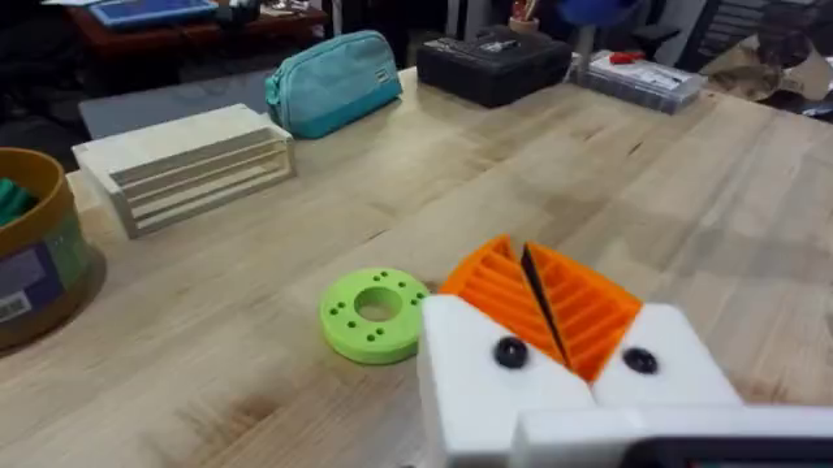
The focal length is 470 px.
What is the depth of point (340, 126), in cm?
65.2
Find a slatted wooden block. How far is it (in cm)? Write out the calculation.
Location: (189, 164)
Edge pixels: (102, 194), (278, 125)
Size in the image = sqrt((278 - 102)^2 + (194 - 125)^2) = 189 px
Actual size ≈ 18.5 cm
Distance from the camera = focal length * actual size / size in the image = 470 * 18.5 / 189 = 46.0 cm
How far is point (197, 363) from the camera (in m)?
0.34
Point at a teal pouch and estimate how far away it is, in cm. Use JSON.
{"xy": [336, 79], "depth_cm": 63.2}
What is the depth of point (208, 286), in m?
0.40
